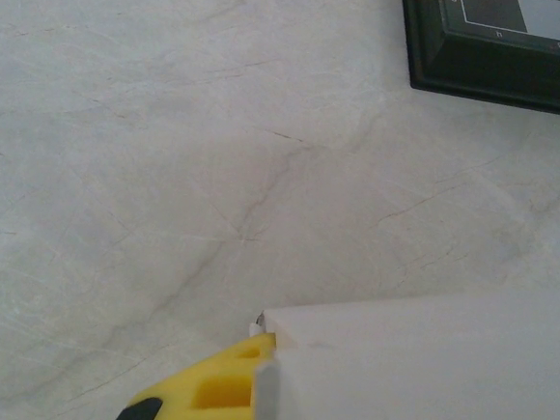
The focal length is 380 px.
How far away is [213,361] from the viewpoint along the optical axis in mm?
76

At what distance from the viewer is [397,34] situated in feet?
0.91

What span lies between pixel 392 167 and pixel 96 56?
190mm

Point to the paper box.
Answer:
(429, 367)

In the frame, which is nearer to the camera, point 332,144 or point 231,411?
point 231,411

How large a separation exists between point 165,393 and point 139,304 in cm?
11.2

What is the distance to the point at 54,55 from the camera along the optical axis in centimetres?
22.5

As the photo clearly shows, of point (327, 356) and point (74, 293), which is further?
point (74, 293)

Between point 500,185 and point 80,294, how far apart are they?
0.770 ft

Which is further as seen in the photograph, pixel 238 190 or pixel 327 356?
pixel 238 190

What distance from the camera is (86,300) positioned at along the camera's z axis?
6.48 inches

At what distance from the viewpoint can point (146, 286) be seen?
0.562 ft

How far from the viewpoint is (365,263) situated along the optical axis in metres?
0.19

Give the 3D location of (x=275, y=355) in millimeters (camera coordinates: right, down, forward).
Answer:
(-1, 30, 78)

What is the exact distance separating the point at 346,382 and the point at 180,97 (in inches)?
7.72

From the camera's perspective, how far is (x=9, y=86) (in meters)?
0.21

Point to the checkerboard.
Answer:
(516, 29)

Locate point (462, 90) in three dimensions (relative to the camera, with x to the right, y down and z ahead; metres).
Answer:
(0.121, -0.080, 0.253)

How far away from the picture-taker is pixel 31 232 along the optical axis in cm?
17.5
